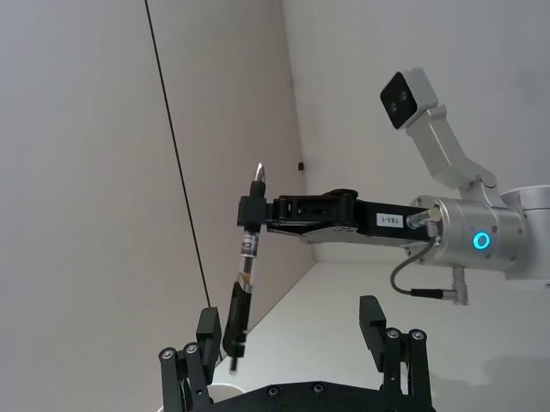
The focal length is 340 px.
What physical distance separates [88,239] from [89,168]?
76mm

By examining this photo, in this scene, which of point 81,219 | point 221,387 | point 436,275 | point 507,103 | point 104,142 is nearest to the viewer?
point 221,387

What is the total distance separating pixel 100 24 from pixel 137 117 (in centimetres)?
10.6

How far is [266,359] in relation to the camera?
52.8cm

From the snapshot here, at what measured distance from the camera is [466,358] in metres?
0.455

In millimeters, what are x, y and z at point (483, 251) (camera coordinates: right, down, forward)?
(161, 39, 262)

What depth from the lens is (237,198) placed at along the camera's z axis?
1.975 feet

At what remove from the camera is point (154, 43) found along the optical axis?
17.34 inches

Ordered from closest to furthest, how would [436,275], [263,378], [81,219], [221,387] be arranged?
[221,387] < [81,219] < [263,378] < [436,275]

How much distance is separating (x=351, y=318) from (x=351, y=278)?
0.167 m

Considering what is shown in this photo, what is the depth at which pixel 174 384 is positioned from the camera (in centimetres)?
13.8

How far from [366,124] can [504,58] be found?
0.875 ft

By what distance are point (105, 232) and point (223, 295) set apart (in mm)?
238

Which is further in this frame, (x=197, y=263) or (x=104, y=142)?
(x=197, y=263)

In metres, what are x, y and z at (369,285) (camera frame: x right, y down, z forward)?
(0.197, 0.178, 0.715)

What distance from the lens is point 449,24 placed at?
618mm

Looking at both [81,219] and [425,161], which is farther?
[81,219]

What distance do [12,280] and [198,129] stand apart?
30.8cm

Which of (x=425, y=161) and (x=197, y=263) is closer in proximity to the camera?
(x=425, y=161)

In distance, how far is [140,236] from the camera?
414mm

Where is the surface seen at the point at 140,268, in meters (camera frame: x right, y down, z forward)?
(-0.166, 0.082, 0.412)

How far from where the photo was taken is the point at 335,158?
786mm

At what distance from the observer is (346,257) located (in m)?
0.844
